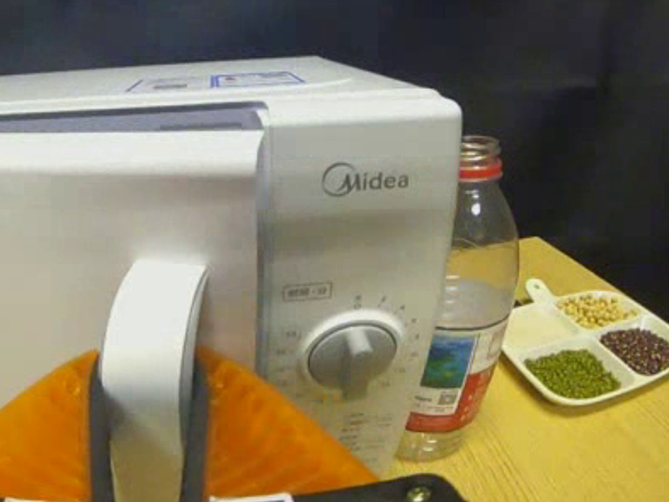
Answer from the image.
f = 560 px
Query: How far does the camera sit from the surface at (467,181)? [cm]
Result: Approximately 25.0 centimeters
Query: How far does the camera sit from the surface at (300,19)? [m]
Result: Approximately 0.506 meters
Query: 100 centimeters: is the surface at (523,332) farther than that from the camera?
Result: No
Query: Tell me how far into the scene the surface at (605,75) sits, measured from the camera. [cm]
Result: Approximately 60.6 centimeters
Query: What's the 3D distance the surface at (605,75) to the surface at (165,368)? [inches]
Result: Approximately 26.4 inches
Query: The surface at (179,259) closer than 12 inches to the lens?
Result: Yes
